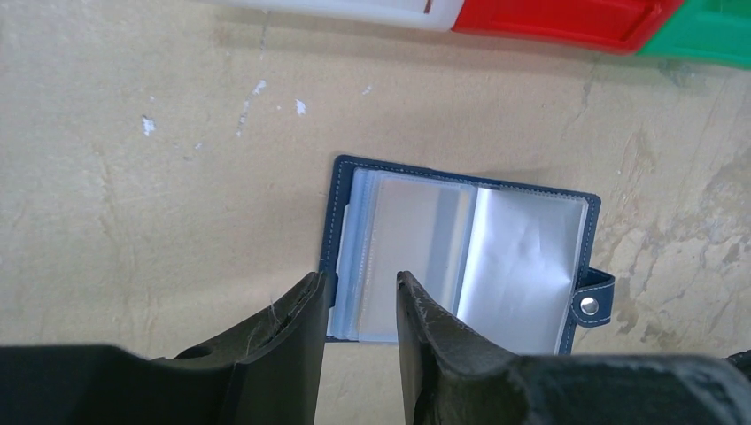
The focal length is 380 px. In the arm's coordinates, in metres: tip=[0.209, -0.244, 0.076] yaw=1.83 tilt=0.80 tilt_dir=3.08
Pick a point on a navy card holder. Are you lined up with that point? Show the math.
Navy card holder: at (469, 257)
Going straight down, the gripper lands at: (331, 253)
Error right in the picture ≈ 0.081 m
Error up in the picture ≈ -0.005 m
Picture right, in the arm's axes = (cos(yaw), sin(yaw)) = (cos(1.83), sin(1.83)) = (-0.256, 0.967)
Picture up, in the arm's axes = (-sin(yaw), cos(yaw)) = (-0.967, -0.256)
Move = error right × picture right + error up × picture up = 0.081 × (-0.256, 0.967) + (-0.005) × (-0.967, -0.256) = (-0.016, 0.080) m
New position = tip + move = (0.209, -0.244) + (-0.016, 0.080) = (0.193, -0.164) m
Distance to move = √((-0.016)² + 0.080²) = 0.082 m
Lined up (within 0.02 m)? 0.082 ≥ 0.02, so no
